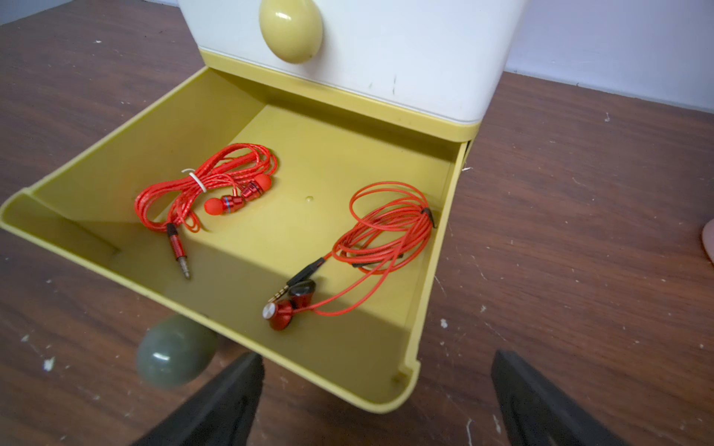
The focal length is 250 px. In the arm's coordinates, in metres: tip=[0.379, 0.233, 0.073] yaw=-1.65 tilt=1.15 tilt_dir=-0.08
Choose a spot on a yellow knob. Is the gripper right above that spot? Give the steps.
Yellow knob: pixel (291, 20)
Going straight down, the gripper lands at: (368, 389)
Error right in the image: about -0.039 m
Error up in the image: about 0.118 m
Image right, in the arm's axes = (cos(yaw), sin(yaw)) = (cos(-1.65), sin(-1.65)) = (-0.079, -0.997)
Image up, in the arm's axes = (-sin(yaw), cos(yaw)) = (0.997, -0.079)
Move = error right * image right + error up * image up = -0.039 * (-0.079, -0.997) + 0.118 * (0.997, -0.079) = (0.121, 0.030) m
Target = tip + move = (0.379, 0.233) + (0.121, 0.030) = (0.500, 0.263) m
Distance to move = sqrt(0.121^2 + 0.030^2) = 0.125 m
Lined up (within 0.02 m)? 0.125 >= 0.02, so no
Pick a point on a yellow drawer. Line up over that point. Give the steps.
Yellow drawer: pixel (338, 151)
Going straight down, the gripper lands at: (368, 389)
Error right in the image: about -0.030 m
Error up in the image: about 0.171 m
Image right, in the arm's axes = (cos(yaw), sin(yaw)) = (cos(-1.65), sin(-1.65)) = (-0.079, -0.997)
Image up, in the arm's axes = (-sin(yaw), cos(yaw)) = (0.997, -0.079)
Move = error right * image right + error up * image up = -0.030 * (-0.079, -0.997) + 0.171 * (0.997, -0.079) = (0.173, 0.016) m
Target = tip + move = (0.379, 0.233) + (0.173, 0.016) = (0.552, 0.249) m
Distance to move = sqrt(0.173^2 + 0.016^2) = 0.174 m
Lined up before moving (within 0.02 m)? 0.174 >= 0.02, so no
